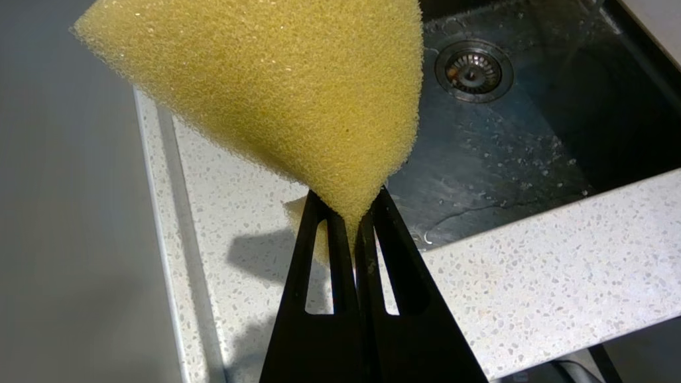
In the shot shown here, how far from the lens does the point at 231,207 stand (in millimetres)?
385

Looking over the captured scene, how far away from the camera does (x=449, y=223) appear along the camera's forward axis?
1.928 ft

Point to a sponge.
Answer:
(271, 69)

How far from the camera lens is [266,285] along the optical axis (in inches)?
13.48

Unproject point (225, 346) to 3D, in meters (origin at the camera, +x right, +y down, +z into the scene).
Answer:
(-0.085, 0.115, 0.313)

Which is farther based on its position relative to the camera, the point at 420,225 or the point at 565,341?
the point at 420,225

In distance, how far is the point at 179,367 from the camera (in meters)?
0.267

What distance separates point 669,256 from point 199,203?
377 mm

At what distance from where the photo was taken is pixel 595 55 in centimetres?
67.8

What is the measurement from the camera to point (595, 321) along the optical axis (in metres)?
0.314

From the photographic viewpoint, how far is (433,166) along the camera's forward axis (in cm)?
63.0

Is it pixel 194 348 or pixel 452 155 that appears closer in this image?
pixel 194 348

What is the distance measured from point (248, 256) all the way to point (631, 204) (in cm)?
30.8

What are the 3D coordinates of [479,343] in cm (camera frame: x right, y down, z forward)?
(9.7, 10.7, 30.7)

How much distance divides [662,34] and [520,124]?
0.234 m

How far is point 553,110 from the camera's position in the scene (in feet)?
2.139

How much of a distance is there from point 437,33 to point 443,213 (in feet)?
0.995
